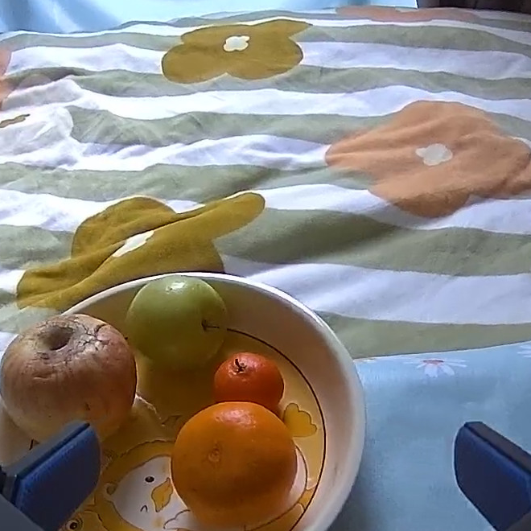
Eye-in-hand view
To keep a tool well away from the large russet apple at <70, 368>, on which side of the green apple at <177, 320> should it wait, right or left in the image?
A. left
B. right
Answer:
B
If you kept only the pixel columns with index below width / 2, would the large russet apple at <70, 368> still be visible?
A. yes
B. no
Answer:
A
